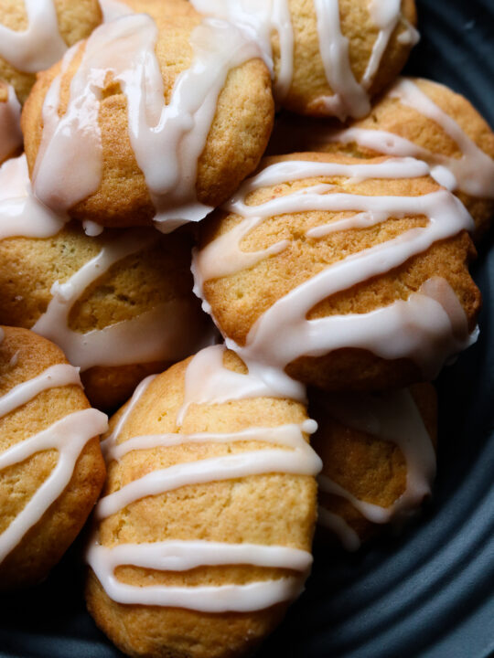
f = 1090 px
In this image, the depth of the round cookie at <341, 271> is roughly 0.237 m.
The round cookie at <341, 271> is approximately 0.063 m in width.
